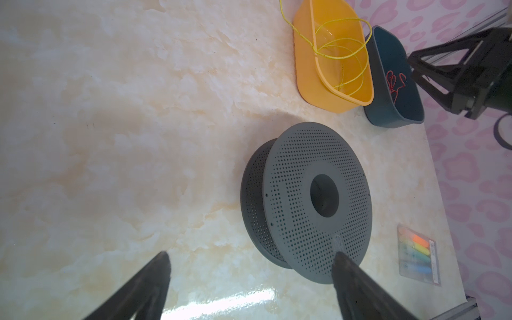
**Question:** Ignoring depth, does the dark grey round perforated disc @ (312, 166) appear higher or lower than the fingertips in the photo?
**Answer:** Higher.

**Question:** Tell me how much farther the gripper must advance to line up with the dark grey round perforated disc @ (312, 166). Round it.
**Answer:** 15 centimetres.

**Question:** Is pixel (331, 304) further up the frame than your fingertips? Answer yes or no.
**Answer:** No.

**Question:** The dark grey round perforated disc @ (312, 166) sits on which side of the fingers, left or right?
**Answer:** Right.

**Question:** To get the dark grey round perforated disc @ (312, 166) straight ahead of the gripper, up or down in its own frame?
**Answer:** Down.

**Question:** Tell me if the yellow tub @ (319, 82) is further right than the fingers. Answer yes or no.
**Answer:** Yes.

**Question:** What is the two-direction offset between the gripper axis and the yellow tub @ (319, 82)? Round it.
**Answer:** Right 13 centimetres and up 6 centimetres.

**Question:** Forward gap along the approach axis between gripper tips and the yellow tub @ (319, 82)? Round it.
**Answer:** 27 centimetres.

